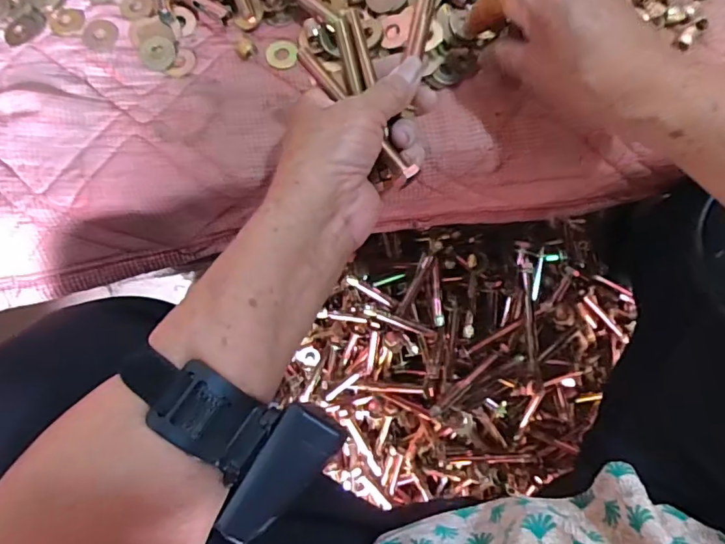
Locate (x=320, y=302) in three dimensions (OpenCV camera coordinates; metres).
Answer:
(-0.023, 0.017, 0.277)

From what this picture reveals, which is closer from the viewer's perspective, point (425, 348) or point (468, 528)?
point (468, 528)

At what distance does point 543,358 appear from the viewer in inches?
21.69

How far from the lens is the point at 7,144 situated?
13.61 inches

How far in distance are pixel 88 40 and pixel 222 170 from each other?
0.471 feet

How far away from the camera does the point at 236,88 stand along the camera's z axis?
0.363 meters

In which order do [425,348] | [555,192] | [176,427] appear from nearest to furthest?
[176,427]
[555,192]
[425,348]

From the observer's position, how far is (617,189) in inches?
16.70

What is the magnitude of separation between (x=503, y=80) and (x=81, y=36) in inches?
12.21

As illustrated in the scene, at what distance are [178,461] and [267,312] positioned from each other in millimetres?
78

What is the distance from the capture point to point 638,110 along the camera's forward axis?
278mm

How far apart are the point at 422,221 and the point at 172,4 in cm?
25.7

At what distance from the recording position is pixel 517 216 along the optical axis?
1.496ft

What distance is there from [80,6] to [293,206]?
27.1 centimetres

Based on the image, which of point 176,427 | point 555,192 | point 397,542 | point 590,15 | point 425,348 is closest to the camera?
point 176,427

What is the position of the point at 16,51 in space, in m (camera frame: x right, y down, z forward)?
(-0.251, -0.160, 0.363)

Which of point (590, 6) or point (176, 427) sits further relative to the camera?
point (590, 6)

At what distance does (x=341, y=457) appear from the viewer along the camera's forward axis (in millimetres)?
697

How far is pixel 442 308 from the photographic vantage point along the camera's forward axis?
21.17 inches

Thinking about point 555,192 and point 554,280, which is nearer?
point 555,192

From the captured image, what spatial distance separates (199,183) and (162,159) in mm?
29

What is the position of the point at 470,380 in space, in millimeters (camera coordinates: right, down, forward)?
(116, 117, 540)

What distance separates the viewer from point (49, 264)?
1.206ft
